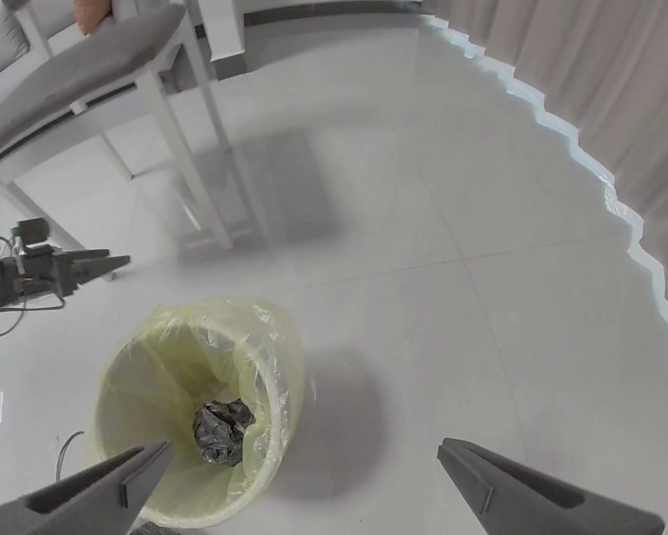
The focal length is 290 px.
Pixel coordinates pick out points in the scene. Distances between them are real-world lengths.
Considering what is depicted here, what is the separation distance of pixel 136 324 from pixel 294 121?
74.6 cm

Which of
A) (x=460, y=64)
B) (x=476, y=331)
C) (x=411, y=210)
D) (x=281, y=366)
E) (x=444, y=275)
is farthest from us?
(x=460, y=64)

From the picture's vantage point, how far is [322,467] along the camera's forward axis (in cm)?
41.7

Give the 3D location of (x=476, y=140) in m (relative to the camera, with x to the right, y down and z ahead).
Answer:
(0.451, -0.403, 0.842)

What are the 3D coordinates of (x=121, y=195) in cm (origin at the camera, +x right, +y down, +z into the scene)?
(-64.5, -24.0, 74.3)

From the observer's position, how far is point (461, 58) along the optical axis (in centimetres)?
119.0

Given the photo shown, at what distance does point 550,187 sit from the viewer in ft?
2.485

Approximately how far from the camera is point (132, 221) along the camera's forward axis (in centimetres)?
68.8

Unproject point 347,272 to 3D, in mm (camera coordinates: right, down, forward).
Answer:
(28, 10, 603)

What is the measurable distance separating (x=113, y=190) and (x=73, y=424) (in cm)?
70.1

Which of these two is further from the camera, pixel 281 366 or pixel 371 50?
pixel 371 50

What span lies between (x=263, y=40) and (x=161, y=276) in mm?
1404

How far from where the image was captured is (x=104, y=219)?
2.292 ft

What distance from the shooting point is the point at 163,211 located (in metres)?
0.700

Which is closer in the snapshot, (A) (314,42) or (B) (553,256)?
(B) (553,256)

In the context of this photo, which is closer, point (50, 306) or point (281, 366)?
point (281, 366)

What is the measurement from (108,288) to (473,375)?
846 mm

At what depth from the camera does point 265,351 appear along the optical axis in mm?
277

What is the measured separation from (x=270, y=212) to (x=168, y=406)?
491mm

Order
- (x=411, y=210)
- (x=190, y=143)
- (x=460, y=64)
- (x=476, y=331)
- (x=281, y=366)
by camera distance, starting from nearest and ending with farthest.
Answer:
(x=281, y=366) < (x=476, y=331) < (x=411, y=210) < (x=190, y=143) < (x=460, y=64)

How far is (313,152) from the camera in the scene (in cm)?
79.2

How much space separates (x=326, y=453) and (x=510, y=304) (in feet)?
1.576

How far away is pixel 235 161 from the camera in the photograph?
0.786 meters
